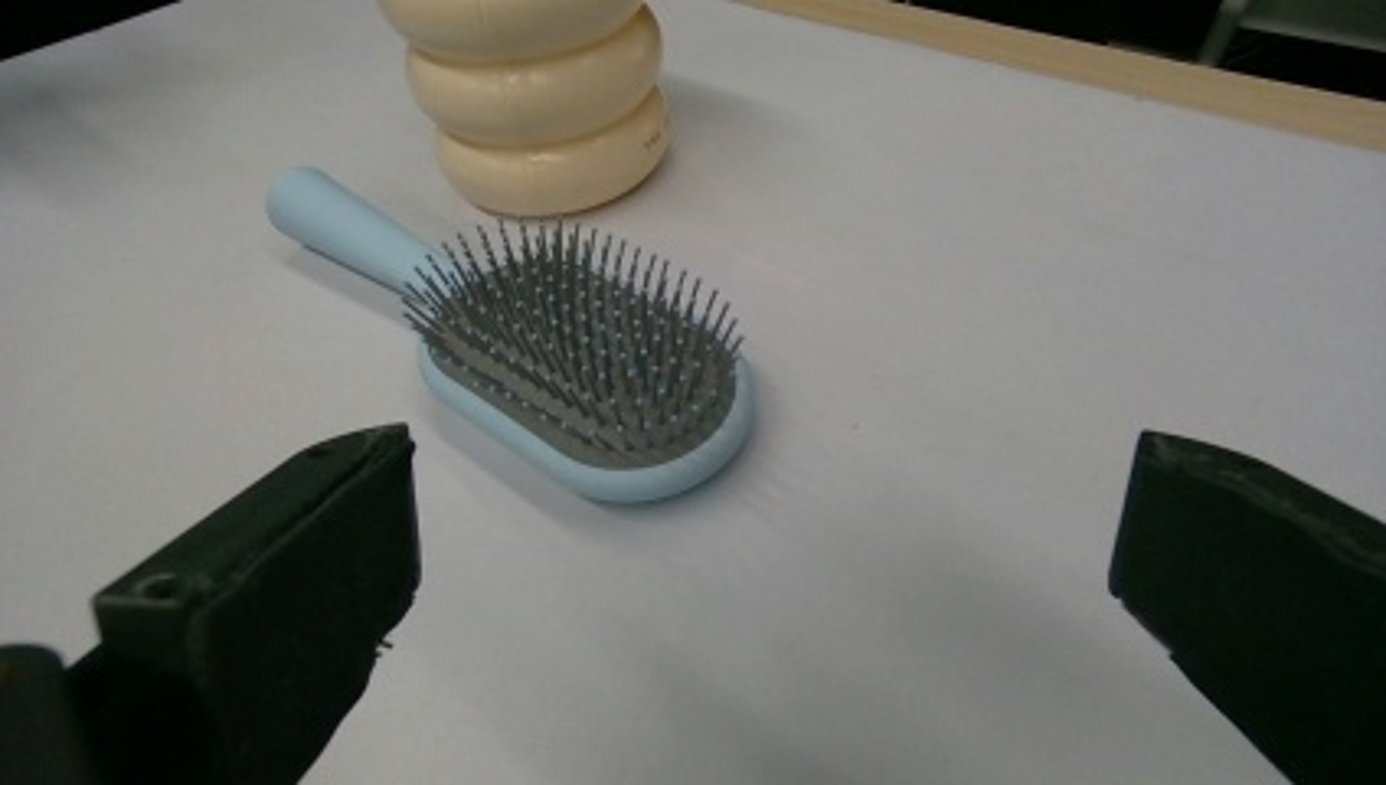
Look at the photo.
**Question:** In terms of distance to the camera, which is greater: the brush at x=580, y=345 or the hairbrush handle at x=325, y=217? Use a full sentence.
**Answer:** Measured from the camera, the farther of the brush at x=580, y=345 and the hairbrush handle at x=325, y=217 is the hairbrush handle.

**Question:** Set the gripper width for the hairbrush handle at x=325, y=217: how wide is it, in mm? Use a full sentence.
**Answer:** The true width of the hairbrush handle at x=325, y=217 is 24mm.

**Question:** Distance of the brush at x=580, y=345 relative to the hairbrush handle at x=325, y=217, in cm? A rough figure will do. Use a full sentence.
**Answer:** The vector from the hairbrush handle at x=325, y=217 to the brush at x=580, y=345 has a length of 13cm.

